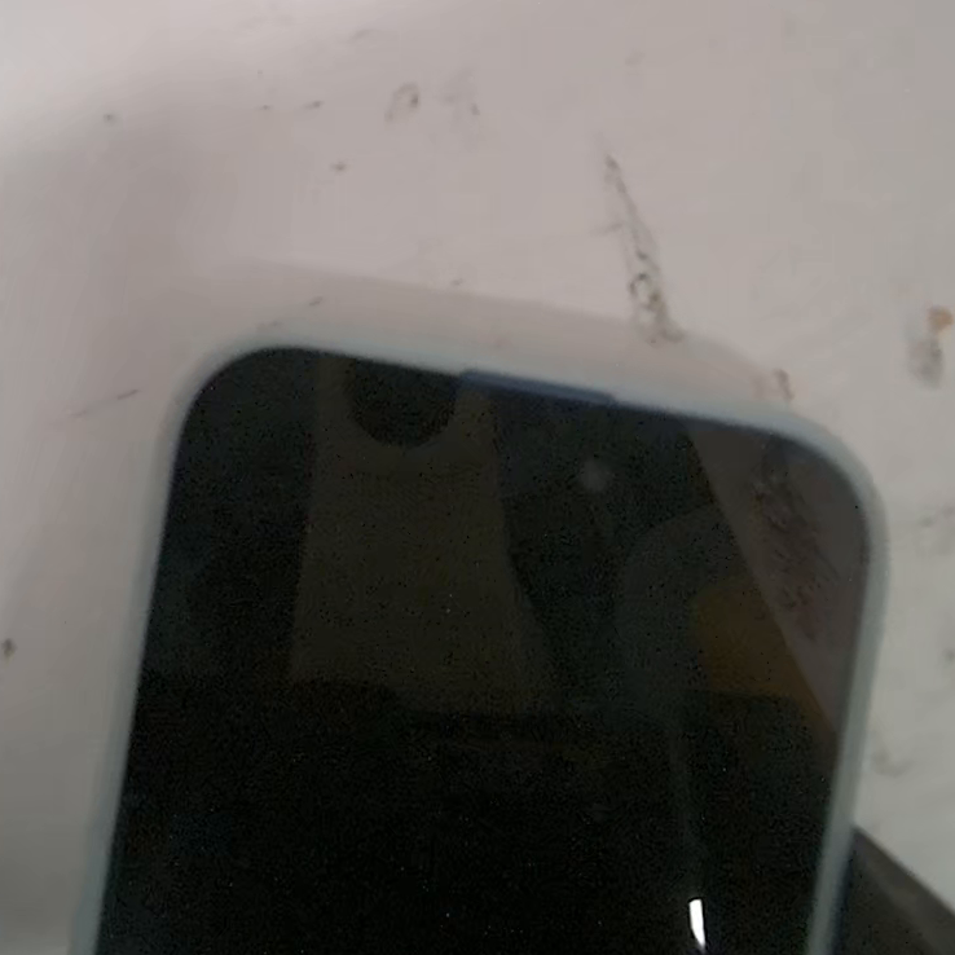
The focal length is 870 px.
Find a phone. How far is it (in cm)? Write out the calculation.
Pixel: (458, 925)
Endpoints: (119, 740), (845, 854)
Size in the image = √((845 - 119)² + (854 - 740)²) = 735 px
Actual size ≈ 7.7 cm
Distance = focal length × actual size / size in the image = 870 × 7.7 / 735 = 9.1 cm
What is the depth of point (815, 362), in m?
0.097
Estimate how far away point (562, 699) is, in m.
0.092
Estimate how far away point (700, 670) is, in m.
0.092
